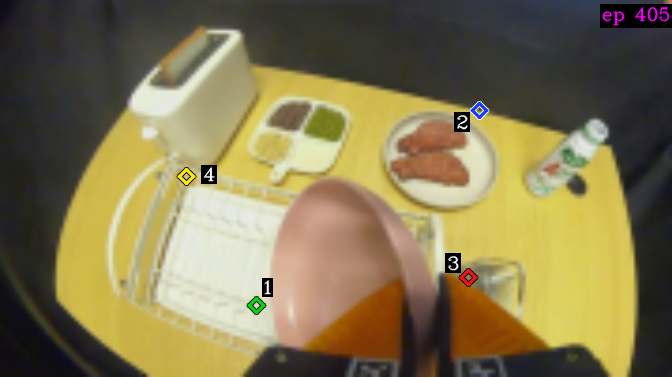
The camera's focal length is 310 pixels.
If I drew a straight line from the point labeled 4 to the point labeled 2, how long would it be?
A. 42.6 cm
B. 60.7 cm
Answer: B
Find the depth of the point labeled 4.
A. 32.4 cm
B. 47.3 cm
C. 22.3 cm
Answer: B
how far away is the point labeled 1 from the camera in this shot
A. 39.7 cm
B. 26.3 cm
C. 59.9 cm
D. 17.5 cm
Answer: A
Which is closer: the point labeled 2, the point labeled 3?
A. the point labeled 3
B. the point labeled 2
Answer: A
